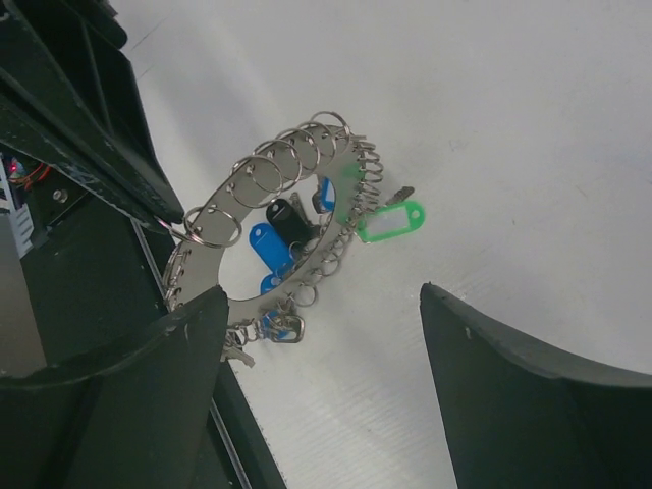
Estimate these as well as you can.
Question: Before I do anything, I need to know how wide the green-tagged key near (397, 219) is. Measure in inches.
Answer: 0.9 in

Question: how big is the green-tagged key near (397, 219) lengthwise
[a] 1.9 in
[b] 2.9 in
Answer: [a]

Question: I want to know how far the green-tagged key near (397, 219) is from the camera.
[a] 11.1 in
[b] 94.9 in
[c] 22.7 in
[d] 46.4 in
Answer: [a]

